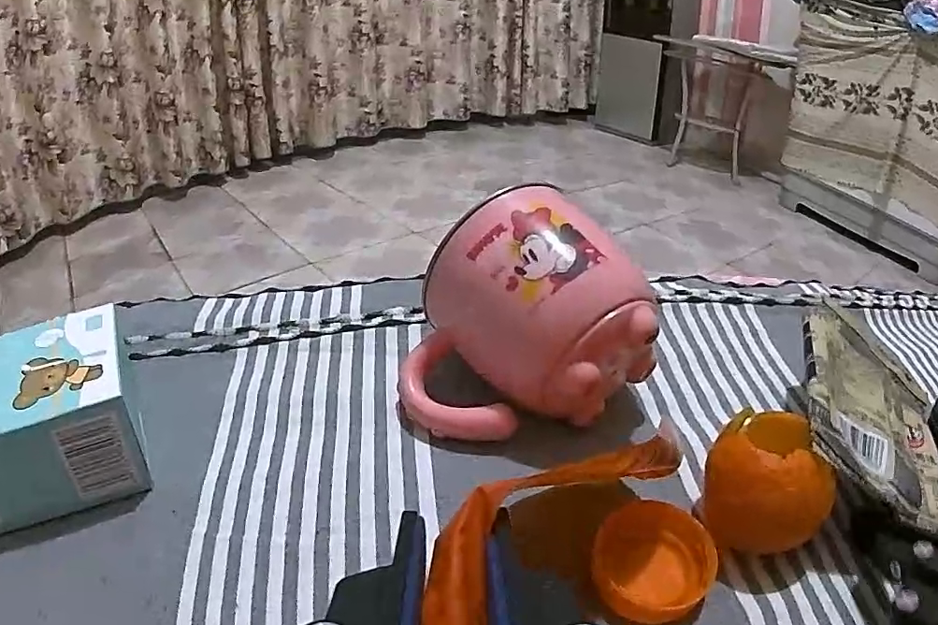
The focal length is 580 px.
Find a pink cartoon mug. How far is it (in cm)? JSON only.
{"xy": [538, 307], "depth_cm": 18.9}
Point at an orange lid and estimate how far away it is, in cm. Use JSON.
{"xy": [655, 561], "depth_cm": 16.4}
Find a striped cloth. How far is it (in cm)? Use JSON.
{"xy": [285, 447], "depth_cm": 21.1}
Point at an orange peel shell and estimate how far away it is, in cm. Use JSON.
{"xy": [767, 485], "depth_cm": 15.3}
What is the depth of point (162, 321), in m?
0.274
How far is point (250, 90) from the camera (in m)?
1.779
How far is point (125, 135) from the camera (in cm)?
160.4
